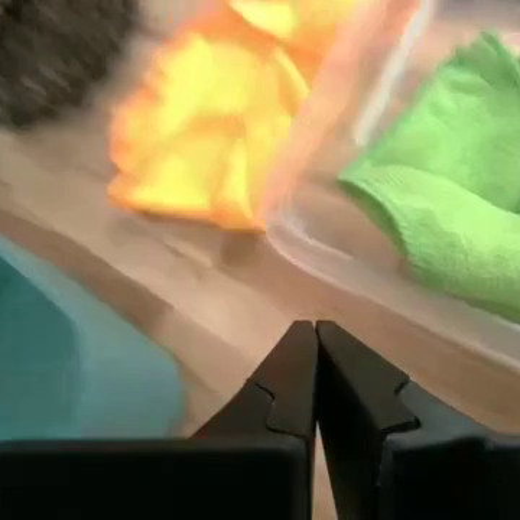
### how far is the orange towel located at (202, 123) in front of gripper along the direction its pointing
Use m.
~0.345 metres

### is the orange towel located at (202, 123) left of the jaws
yep

